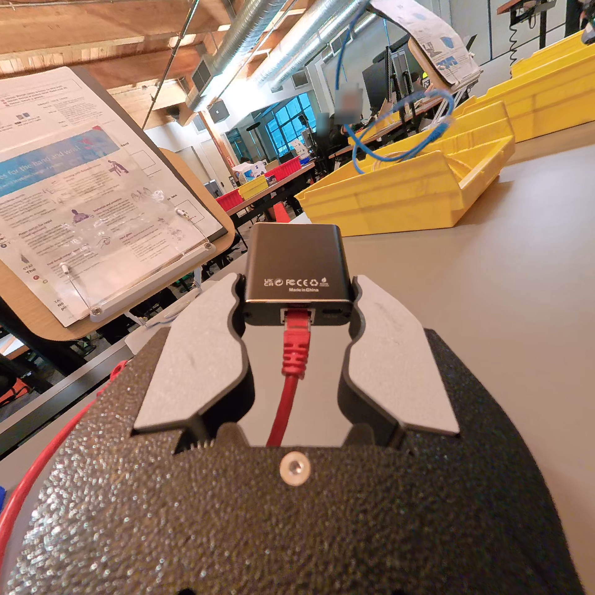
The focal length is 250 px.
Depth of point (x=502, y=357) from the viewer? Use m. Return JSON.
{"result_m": 0.17}
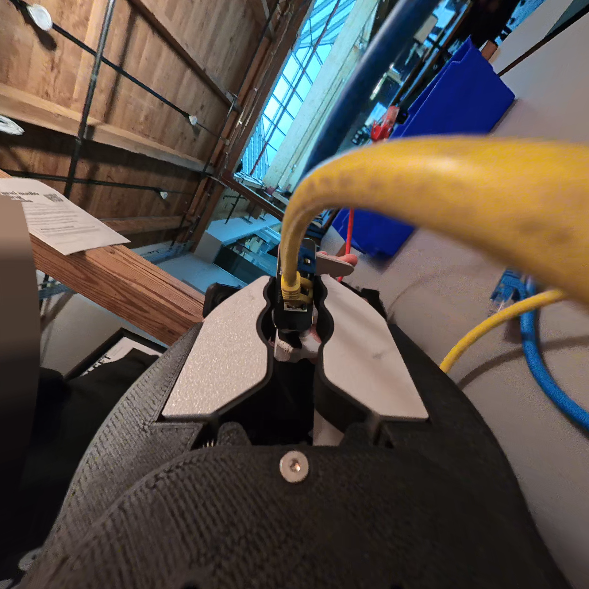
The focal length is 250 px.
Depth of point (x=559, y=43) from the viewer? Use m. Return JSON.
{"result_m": 0.32}
